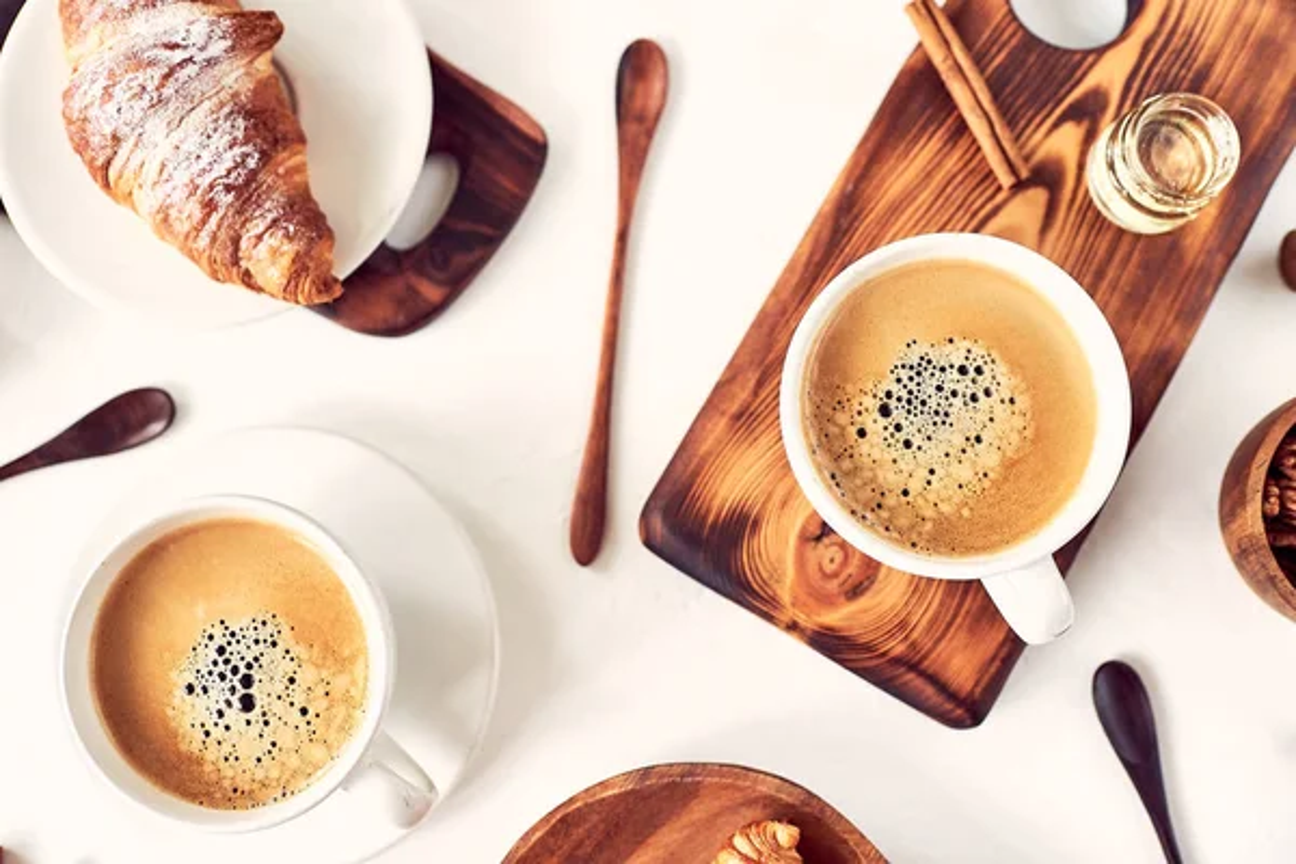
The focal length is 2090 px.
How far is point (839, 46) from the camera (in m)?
0.610
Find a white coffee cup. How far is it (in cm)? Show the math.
Position in the image: (1027, 558)
Endpoints: (910, 238), (1053, 636)
Apparent span = sqrt((1053 - 910)^2 + (636 - 238)^2) = 423 px
Physical span: about 10.7 cm
Depth = focal length * physical span / apparent span = 2090 * 10.7 / 423 = 52.9 cm
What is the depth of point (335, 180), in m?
0.588
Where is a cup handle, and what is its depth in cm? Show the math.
Position in the image: (394, 783)
Endpoints: (366, 754), (426, 815)
Apparent span = sqrt((426 - 366)^2 + (815 - 754)^2) = 86 px
Physical span: about 2.4 cm
Depth = focal length * physical span / apparent span = 2090 * 2.4 / 86 = 58.3 cm
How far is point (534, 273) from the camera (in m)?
0.613
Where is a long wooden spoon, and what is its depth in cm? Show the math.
Position in the image: (633, 156)
Endpoints: (582, 562), (646, 39)
Apparent span = sqrt((646 - 582)^2 + (562 - 39)^2) = 527 px
Physical span: about 15.3 cm
Depth = focal length * physical span / apparent span = 2090 * 15.3 / 527 = 60.7 cm
